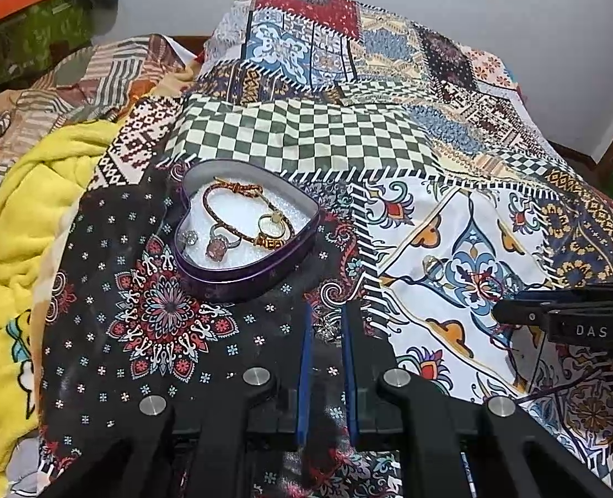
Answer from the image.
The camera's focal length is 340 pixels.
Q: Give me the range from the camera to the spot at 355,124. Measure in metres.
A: The spot at 355,124 sits about 0.32 m away.
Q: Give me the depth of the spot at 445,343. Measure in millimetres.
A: Close to 207 mm.
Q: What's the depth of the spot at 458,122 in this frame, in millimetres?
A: The depth is 431 mm.
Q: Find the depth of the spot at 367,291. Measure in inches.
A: 9 in, roughly.
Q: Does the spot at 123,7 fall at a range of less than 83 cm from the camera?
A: No
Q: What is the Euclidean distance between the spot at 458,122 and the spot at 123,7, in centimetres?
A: They're about 158 cm apart.
